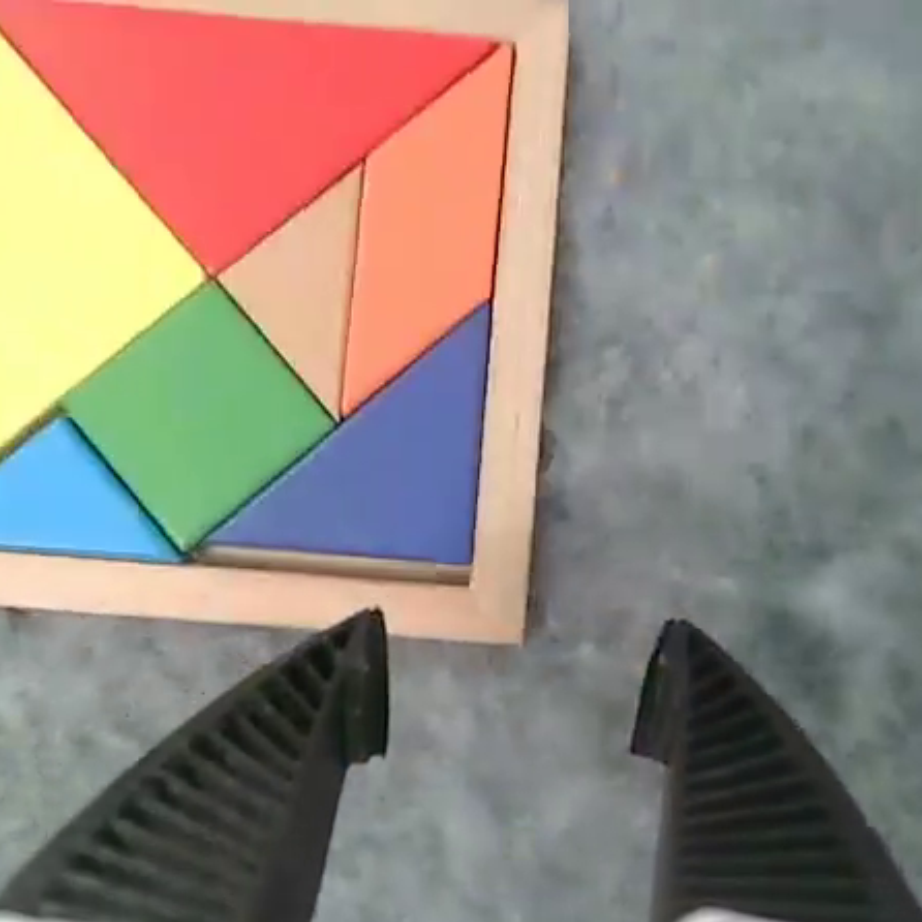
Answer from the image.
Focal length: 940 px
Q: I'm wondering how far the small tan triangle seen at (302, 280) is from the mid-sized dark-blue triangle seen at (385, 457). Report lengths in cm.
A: 3.6 cm
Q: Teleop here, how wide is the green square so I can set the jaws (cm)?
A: 3.5 cm
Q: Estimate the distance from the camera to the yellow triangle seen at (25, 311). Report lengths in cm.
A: 17.0 cm
